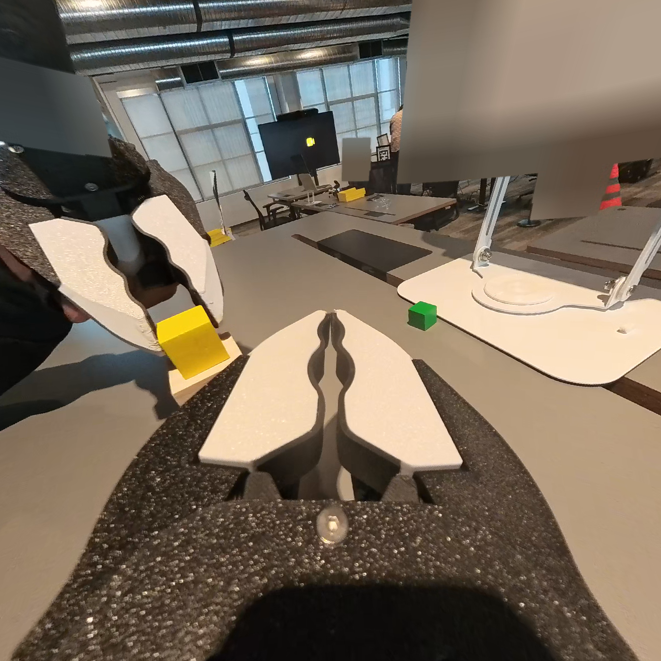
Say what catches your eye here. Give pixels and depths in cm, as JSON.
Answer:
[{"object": "wooden cube", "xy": [189, 384], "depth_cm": 14.1}, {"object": "yellow cube", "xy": [191, 341], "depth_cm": 13.9}, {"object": "small green cube", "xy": [422, 314], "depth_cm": 27.2}]

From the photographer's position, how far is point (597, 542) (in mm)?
128

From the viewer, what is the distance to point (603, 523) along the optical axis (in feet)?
0.438

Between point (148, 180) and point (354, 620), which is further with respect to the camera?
point (148, 180)

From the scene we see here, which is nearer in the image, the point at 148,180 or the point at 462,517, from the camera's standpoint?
the point at 462,517

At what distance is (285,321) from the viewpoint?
0.353 m

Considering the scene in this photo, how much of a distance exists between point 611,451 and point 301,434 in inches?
7.68

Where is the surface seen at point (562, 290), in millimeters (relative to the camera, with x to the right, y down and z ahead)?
(234, -41, 279)

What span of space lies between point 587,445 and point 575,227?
187.9cm

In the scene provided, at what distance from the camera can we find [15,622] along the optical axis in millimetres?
147

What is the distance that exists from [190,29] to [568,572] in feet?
17.964

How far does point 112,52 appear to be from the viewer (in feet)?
11.760

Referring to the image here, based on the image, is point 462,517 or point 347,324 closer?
point 462,517

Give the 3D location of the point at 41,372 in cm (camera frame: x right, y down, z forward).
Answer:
(-38.8, 5.7, 37.3)

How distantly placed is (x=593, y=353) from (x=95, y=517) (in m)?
0.376

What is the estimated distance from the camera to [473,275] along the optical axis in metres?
0.347

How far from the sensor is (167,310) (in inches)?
18.36

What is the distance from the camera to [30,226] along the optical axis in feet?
0.466
